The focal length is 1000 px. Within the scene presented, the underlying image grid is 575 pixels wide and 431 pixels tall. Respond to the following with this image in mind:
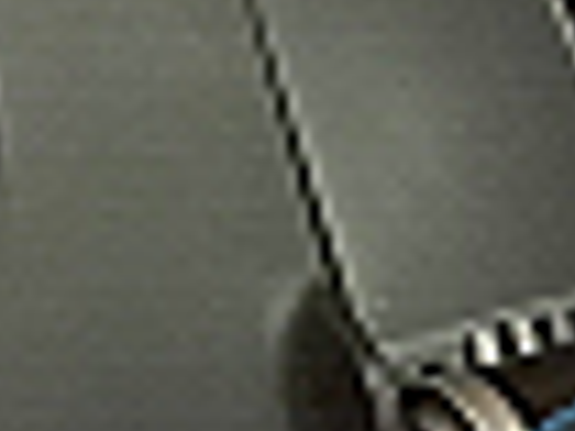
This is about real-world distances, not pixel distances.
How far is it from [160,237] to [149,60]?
0.08 meters

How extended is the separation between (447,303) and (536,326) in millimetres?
44

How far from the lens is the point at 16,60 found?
437 mm

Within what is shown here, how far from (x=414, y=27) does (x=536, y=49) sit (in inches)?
2.64

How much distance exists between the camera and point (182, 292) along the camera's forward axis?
42.1 cm

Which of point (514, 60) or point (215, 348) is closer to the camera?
point (215, 348)

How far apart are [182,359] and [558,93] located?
0.24m

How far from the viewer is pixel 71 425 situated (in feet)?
1.32

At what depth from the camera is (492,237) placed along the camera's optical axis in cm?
48.2

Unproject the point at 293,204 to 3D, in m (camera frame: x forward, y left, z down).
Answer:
(0.438, -0.003, -0.005)

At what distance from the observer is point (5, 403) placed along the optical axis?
1.317 ft

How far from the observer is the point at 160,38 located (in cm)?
45.1

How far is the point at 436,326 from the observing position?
45.8cm

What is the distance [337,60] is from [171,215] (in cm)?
13.1

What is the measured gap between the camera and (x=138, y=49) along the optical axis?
0.45 meters

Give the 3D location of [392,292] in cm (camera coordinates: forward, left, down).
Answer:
(46.1, -4.9, 3.5)

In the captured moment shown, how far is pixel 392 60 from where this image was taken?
0.51 m

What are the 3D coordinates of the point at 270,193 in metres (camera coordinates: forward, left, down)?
(0.438, 0.007, -0.010)

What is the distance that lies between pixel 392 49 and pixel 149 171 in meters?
0.15
